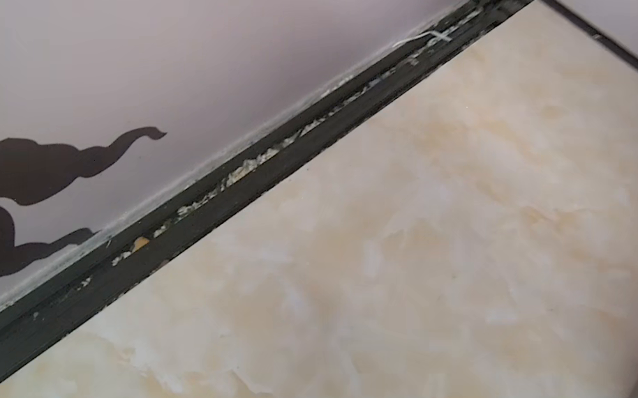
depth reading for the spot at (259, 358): 266 mm
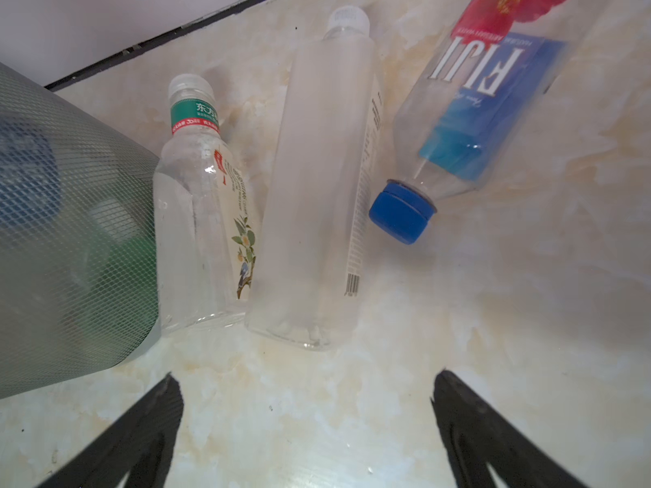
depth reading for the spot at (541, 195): 161 mm
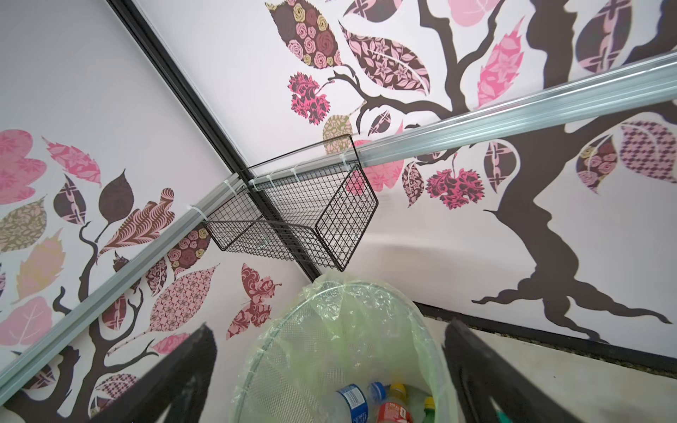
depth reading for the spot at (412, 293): 617 mm
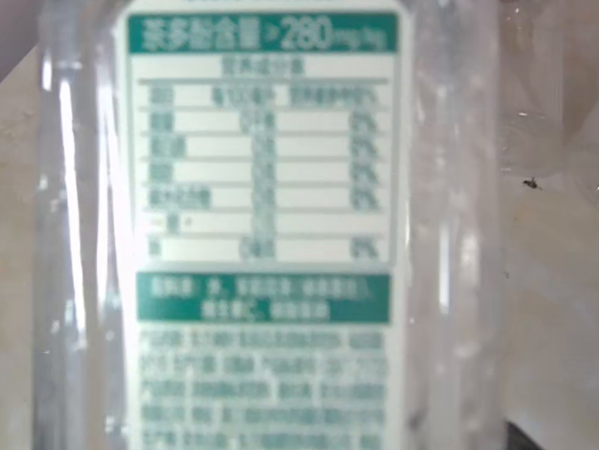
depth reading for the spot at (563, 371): 330 mm
